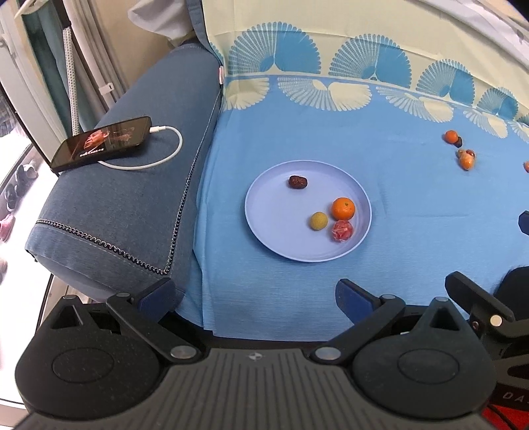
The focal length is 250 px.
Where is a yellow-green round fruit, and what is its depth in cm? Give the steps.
Position in the image: (318, 221)
Endpoints: (309, 225), (327, 216)
Size in pixels = √((327 − 309)² + (225 − 216)²) = 20 px
True size ≈ 3.1 cm
Depth = focal length × true size / size in pixels = 250 × 3.1 / 20 = 38.8 cm
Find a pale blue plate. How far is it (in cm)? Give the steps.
Position in the image: (264, 211)
Endpoints: (244, 211), (371, 211)
Size in pixels = 371 − 244 = 127 px
True size ≈ 20.0 cm
Depth = focal length × true size / size in pixels = 250 × 20.0 / 127 = 39.4 cm
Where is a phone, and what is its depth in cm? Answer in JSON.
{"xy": [102, 142], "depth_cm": 28.3}
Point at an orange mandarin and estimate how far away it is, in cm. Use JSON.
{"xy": [343, 208], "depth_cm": 35.9}
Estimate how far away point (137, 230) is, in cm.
26.4
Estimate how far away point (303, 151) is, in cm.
48.6
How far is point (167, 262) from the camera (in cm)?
29.4
